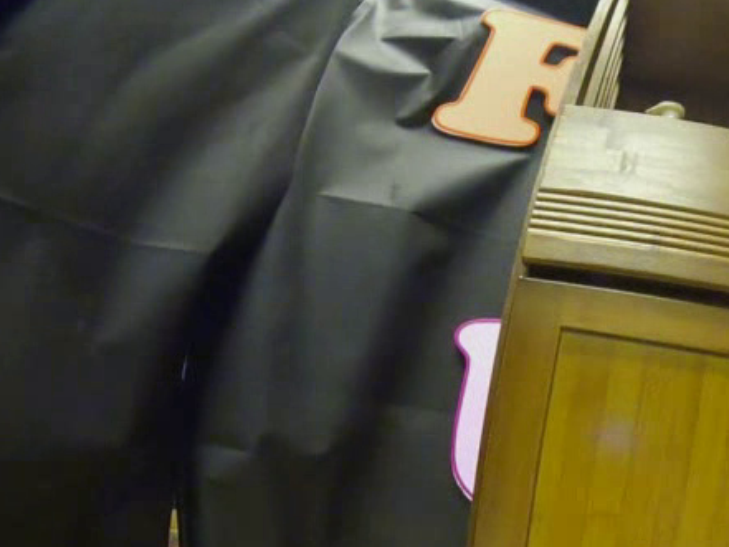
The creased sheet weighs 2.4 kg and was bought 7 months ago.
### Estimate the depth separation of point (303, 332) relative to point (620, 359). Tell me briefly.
Point (303, 332) is farther from the camera than point (620, 359) by 0.375 m.

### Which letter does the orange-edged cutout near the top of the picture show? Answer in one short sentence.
It shows the letter F.

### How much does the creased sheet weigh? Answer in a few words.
2.4 kg

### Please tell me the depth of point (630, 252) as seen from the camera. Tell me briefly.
Point (630, 252) has a depth from the camera of 0.291 m.

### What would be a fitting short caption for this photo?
Wooden cabinet beside black sheet with letter cutouts

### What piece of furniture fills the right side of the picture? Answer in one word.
Cabinet

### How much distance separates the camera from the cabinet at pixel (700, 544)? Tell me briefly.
Measured from the camera, the cabinet at pixel (700, 544) is 0.213 m away.

